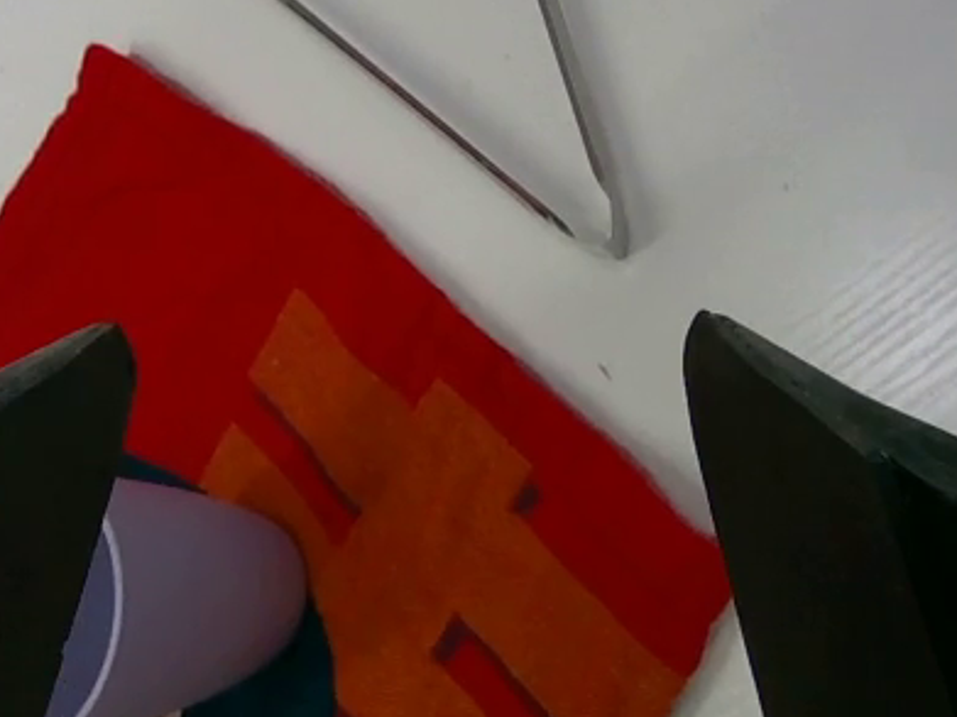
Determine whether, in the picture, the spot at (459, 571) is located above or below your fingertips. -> The spot at (459, 571) appears below the fingertips in the picture.
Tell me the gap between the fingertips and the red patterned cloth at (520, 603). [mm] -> Close to 190 mm.
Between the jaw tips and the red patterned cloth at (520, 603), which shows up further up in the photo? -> In the photo, the jaw tips appear further up.
